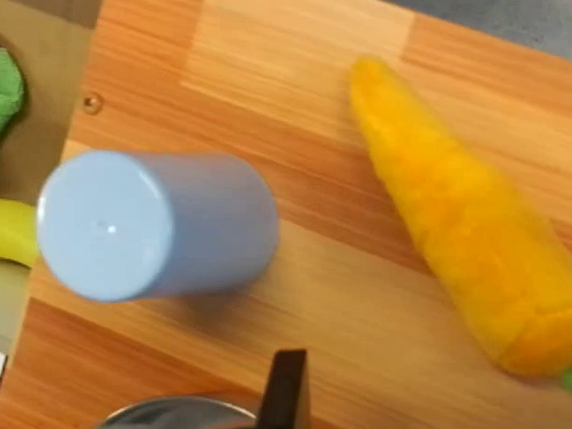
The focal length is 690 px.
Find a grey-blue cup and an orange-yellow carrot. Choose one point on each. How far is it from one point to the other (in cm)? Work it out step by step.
Grey-blue cup: pixel (156, 224), depth ≈ 17.5 cm
Orange-yellow carrot: pixel (479, 238), depth ≈ 19.3 cm
Offset in the image plane ≈ 8.5 cm
Depth offset = 19.3 - 17.5 = 1.8 cm
Distance = sqrt(offset in the image plane^2 + depth offset^2) = sqrt(8.5^2 + 1.8^2) = 8.7 cm
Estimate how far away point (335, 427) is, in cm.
24.3
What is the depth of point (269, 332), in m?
0.246
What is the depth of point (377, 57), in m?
0.231
